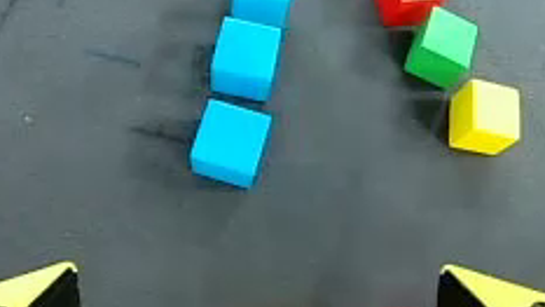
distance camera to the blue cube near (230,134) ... 8.9 inches.
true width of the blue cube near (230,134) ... 1.2 inches.
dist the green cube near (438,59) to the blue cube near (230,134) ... 4.8 inches.
